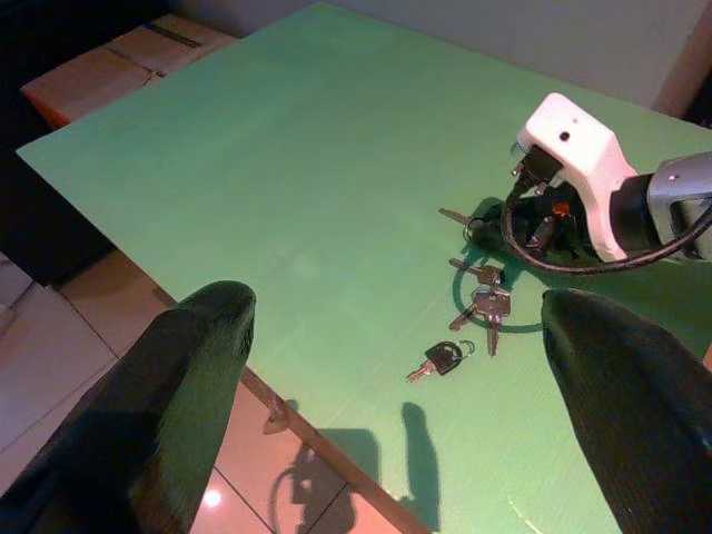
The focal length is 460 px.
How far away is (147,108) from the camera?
0.500 metres

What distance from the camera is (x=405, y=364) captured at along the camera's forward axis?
1.004ft

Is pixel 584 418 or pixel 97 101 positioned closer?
pixel 584 418

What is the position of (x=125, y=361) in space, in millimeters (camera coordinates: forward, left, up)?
(66, 34, -13)

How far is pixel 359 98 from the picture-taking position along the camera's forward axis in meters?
0.496

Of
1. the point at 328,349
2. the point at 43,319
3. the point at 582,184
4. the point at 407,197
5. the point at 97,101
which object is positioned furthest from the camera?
the point at 43,319

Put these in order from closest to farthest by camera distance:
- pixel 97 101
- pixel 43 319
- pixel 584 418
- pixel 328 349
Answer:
pixel 584 418 → pixel 328 349 → pixel 97 101 → pixel 43 319

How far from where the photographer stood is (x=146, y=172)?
43.4 centimetres

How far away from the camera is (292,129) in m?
0.467

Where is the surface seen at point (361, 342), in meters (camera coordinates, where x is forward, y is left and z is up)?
(0.318, -0.001, -0.051)

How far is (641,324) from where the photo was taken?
0.254ft

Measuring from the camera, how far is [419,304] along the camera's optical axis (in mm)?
334

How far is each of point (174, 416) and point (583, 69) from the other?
56.1 centimetres

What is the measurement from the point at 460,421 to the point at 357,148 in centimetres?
27.7

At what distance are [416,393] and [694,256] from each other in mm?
178

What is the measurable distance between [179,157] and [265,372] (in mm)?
255

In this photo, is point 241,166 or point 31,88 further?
point 31,88

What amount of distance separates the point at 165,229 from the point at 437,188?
0.792 feet

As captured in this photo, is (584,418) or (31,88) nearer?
(584,418)

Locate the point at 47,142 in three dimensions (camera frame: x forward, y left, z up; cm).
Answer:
(46.8, 32.5, 13.2)

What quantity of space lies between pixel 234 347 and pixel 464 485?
218 millimetres

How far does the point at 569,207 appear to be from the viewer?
0.288 metres

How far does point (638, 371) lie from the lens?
0.226 feet
